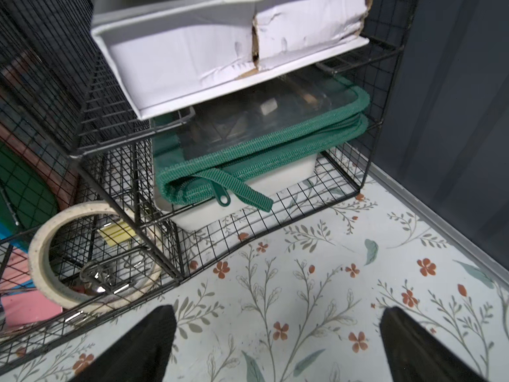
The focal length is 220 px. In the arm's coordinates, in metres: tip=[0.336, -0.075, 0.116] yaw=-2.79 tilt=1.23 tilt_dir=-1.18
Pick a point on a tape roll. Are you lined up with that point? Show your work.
Tape roll: pixel (52, 288)
Going straight down, the gripper lands at: (293, 364)
Offset right in the image ≈ -0.186 m
Offset up in the image ≈ 0.038 m
Image right, in the arm's axes = (cos(yaw), sin(yaw)) = (cos(-2.79), sin(-2.79)) = (-0.939, -0.344)
Image up, in the arm's axes = (-sin(yaw), cos(yaw)) = (0.344, -0.939)
Move = offset right × image right + offset up × image up = -0.186 × (-0.939, -0.344) + 0.038 × (0.344, -0.939) = (0.188, 0.028) m
Goal = tip + move = (0.336, -0.075) + (0.188, 0.028) = (0.524, -0.047) m
Length of the move = √(0.188² + 0.028²) = 0.190 m
Lined up (within 0.02 m)? 0.190 ≥ 0.02, so no
